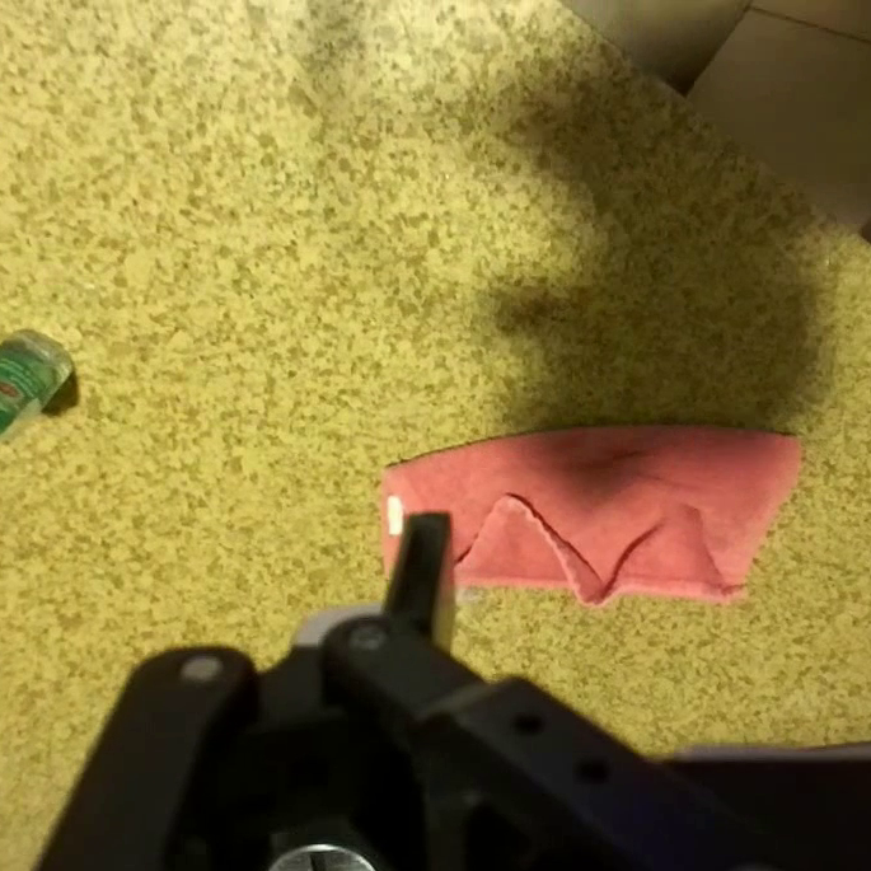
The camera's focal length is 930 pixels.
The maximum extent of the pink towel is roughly 26.3 cm.
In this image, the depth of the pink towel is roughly 61.6 cm.
